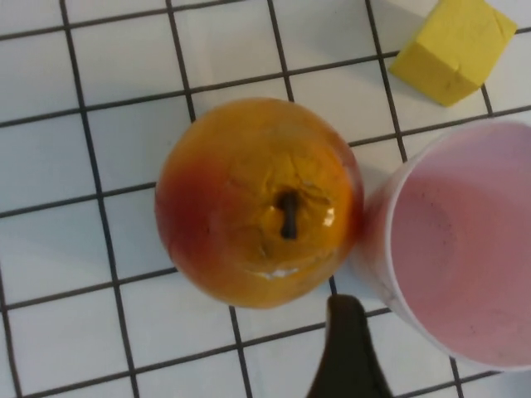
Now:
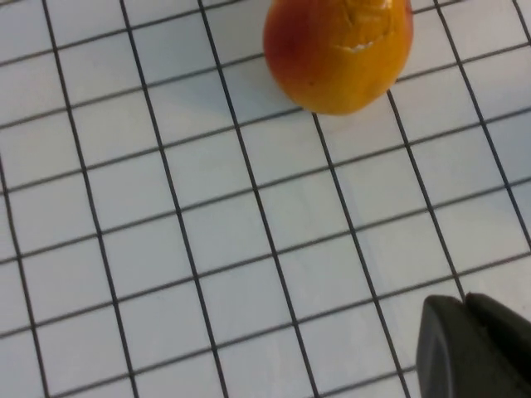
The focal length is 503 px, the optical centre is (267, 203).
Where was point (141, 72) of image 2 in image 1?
out of view
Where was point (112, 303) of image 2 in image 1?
out of view
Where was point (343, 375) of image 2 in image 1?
out of view
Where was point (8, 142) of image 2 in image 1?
out of view
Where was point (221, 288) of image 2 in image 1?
out of view
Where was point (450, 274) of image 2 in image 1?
out of view
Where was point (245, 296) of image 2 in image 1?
out of view
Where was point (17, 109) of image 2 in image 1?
out of view
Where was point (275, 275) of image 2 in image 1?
out of view
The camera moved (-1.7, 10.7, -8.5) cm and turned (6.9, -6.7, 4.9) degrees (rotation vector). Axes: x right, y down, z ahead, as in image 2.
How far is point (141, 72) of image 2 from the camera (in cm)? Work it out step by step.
Match in image 1: out of view, so can't triangulate
Depth ≈ 35.8 cm
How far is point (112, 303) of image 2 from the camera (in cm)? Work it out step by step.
Match in image 1: out of view, so can't triangulate
Depth ≈ 32.1 cm
